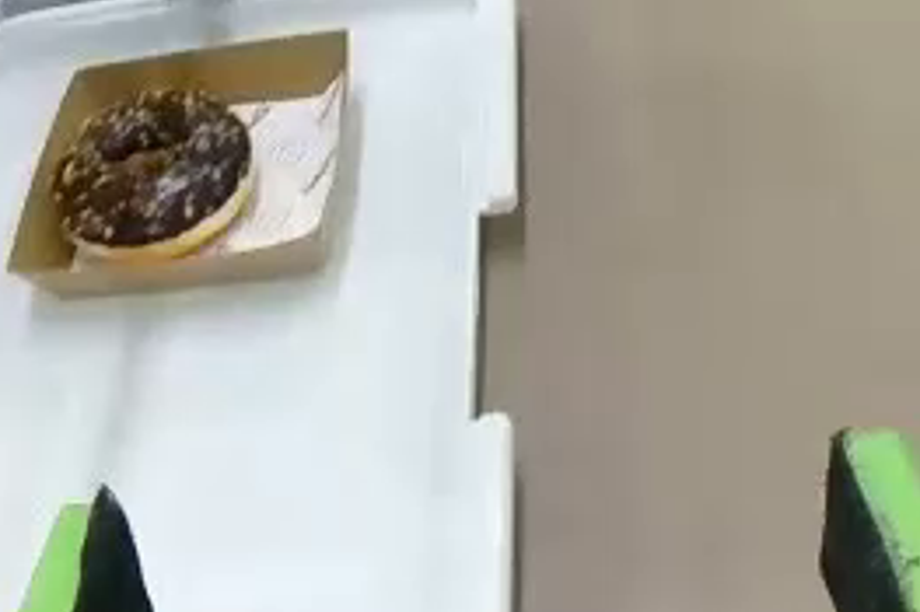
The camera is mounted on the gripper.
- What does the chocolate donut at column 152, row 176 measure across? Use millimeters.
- around 88 millimeters
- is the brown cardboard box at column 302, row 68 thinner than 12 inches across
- yep
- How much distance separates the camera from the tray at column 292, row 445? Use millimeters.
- around 458 millimeters
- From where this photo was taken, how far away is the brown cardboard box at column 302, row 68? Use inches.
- around 23.3 inches
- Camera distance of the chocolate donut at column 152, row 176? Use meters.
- around 0.543 meters
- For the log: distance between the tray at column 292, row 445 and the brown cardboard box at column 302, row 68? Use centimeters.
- around 19.7 centimeters
